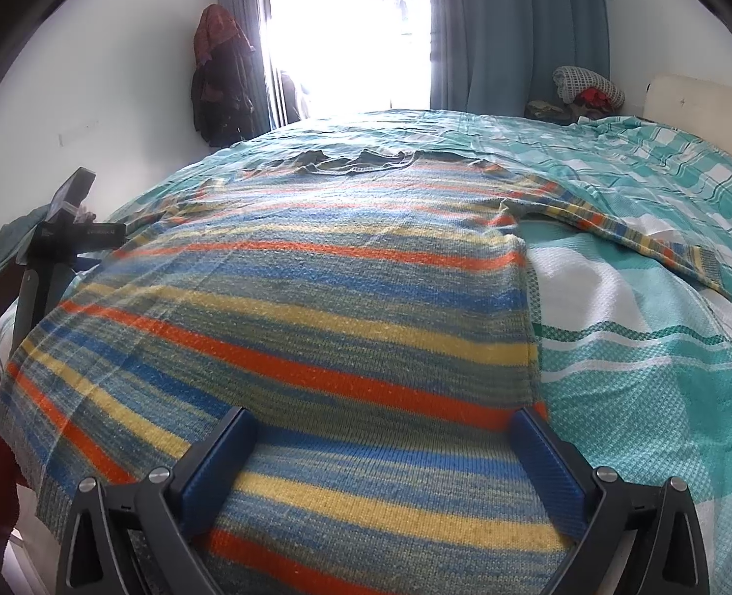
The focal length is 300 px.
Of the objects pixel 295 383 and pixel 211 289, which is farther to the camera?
pixel 211 289

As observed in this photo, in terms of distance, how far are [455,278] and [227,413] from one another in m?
0.115

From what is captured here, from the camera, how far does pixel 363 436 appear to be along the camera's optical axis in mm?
87

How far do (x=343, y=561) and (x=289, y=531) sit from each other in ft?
0.053

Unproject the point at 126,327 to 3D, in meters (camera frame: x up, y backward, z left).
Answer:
(-0.013, -0.132, 0.137)

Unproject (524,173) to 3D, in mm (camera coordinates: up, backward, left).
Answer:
(172, -345, -211)

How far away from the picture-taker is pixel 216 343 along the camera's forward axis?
120 millimetres

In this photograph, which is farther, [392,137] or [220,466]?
[392,137]

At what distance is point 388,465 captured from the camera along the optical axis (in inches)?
3.04

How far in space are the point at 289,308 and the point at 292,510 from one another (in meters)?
0.087

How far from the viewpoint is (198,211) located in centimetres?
30.0

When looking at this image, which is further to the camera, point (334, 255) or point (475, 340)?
point (334, 255)

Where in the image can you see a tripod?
[48,259]

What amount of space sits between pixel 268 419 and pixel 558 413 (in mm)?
101

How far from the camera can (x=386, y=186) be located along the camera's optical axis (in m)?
0.289

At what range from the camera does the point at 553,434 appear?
68 millimetres

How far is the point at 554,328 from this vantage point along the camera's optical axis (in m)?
0.115

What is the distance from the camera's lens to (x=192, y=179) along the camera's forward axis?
527 mm
